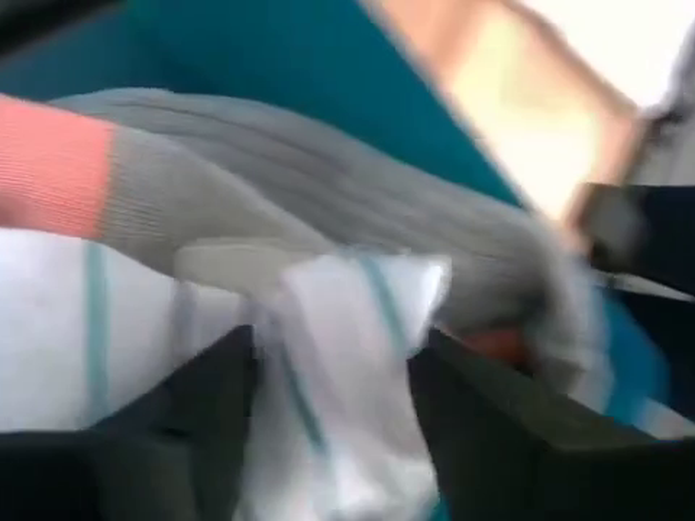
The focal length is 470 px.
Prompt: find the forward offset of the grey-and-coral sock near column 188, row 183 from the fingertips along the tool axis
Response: 1.4 centimeters

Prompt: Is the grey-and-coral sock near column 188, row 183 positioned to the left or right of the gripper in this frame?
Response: Left

